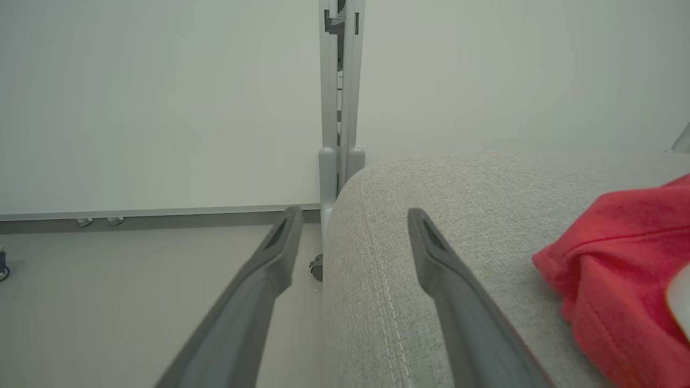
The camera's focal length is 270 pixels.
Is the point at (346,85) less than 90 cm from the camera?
yes
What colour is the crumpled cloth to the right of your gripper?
Red
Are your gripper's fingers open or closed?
Open
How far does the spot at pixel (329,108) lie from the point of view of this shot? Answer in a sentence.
In camera coordinates, the spot at pixel (329,108) has a depth of 56.4 cm.
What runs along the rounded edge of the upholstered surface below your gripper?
A line of stitching
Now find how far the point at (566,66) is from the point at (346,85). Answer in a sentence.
The straight-line distance between the point at (346,85) and the point at (566,66) is 48.6 cm.
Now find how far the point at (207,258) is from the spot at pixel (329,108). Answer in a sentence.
The straight-line distance between the spot at pixel (329,108) and the point at (207,258) is 44.8 cm.
